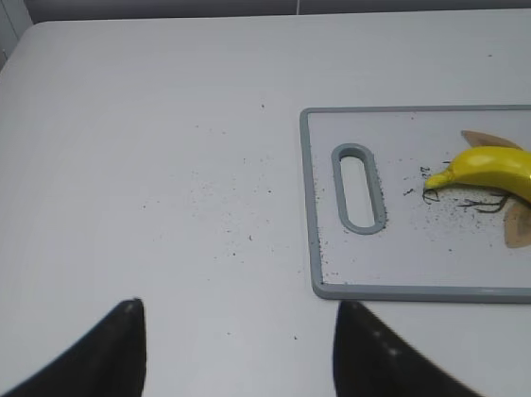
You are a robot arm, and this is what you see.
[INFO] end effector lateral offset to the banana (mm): right by 224
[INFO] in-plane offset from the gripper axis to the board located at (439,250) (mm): right by 166; down by 90
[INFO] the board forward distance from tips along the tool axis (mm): 246
